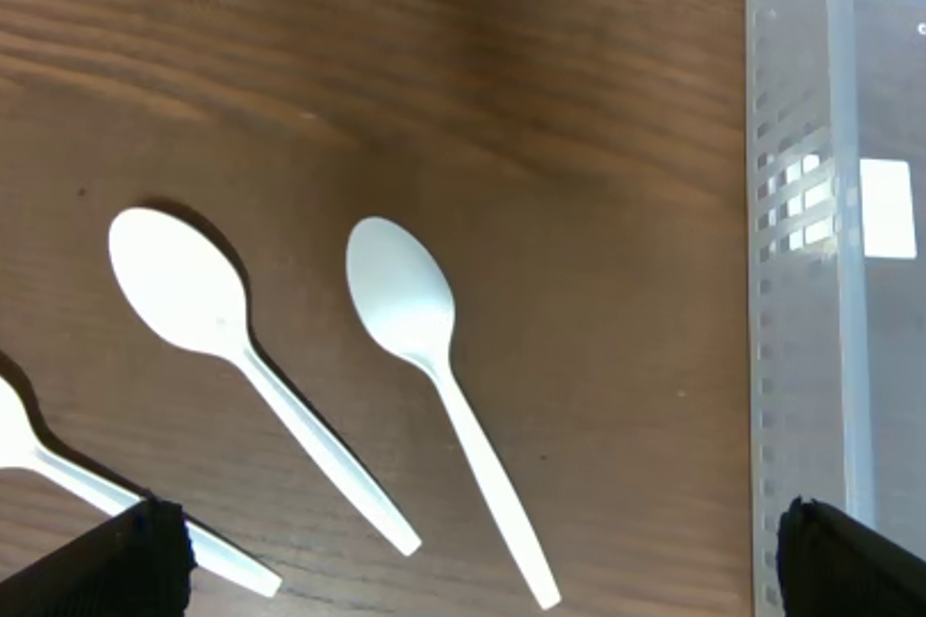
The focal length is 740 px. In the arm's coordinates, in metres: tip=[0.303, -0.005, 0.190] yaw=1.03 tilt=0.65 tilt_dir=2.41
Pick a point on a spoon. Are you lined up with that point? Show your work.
Spoon: at (397, 281)
Spot straight below the gripper: (399, 456)
Error right in the image ≈ -0.003 m
Error up in the image ≈ 0.069 m
Image right, in the arm's axes = (cos(yaw), sin(yaw)) = (cos(1.03), sin(1.03)) = (0.515, 0.857)
Image up, in the arm's axes = (-sin(yaw), cos(yaw)) = (-0.857, 0.515)
Move = error right × image right + error up × image up = -0.003 × (0.515, 0.857) + 0.069 × (-0.857, 0.515) = (-0.061, 0.033) m
Goal = tip + move = (0.303, -0.005) + (-0.061, 0.033) = (0.242, 0.028) m
Distance to move = √((-0.061)² + 0.033²) = 0.069 m
Lined up (within 0.02 m)? 0.069 ≥ 0.02, so no
